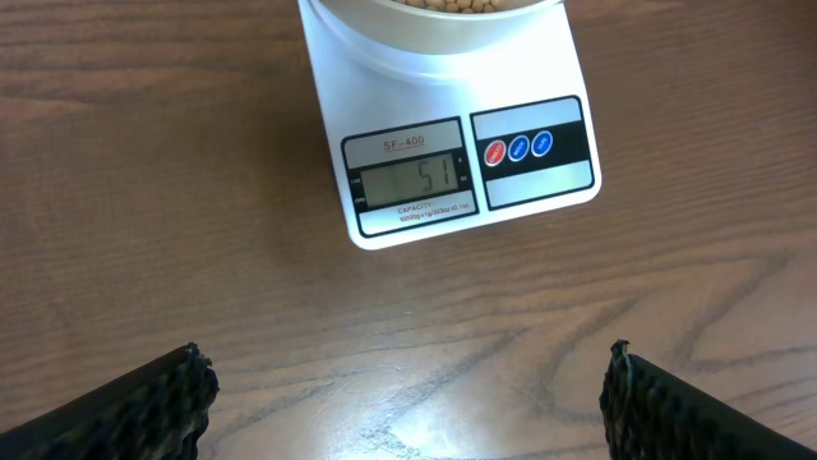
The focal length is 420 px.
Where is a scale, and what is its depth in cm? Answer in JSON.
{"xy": [382, 95], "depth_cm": 22.3}
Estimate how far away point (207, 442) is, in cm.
22.0
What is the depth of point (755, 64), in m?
0.28
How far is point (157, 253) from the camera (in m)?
0.23
